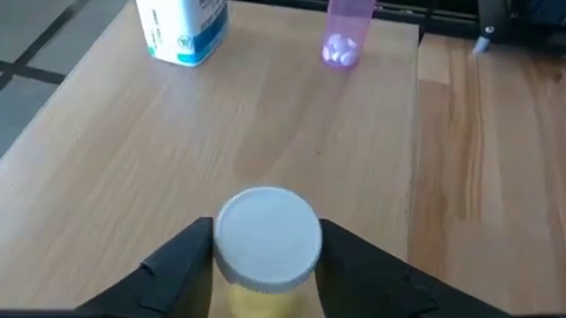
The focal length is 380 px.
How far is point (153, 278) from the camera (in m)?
0.069
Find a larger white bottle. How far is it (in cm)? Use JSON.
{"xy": [176, 8], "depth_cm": 19.5}
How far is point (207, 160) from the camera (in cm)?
18.4
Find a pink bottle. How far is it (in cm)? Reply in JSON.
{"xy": [351, 15], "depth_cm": 19.9}
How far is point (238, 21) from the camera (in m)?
0.246
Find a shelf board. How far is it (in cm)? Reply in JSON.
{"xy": [92, 191], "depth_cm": 17.6}
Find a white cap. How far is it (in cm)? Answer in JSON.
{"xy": [265, 244], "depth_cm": 9.2}
